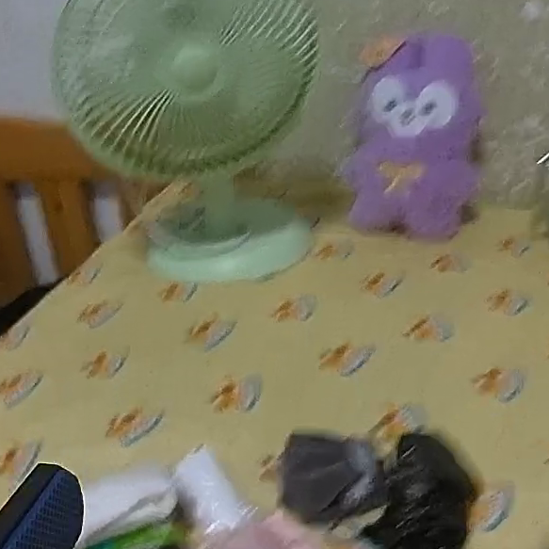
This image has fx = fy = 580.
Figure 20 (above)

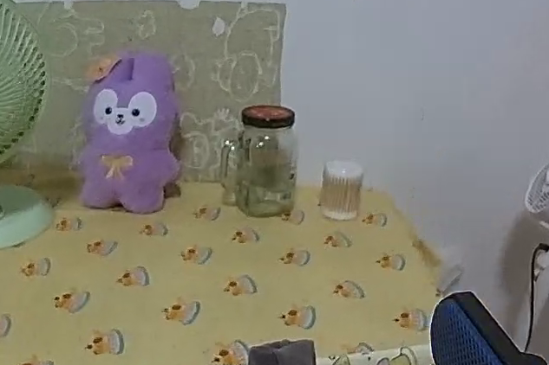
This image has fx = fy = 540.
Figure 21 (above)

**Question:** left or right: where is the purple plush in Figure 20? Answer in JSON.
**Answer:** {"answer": "right"}

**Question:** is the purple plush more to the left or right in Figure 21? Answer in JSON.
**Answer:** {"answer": "left"}

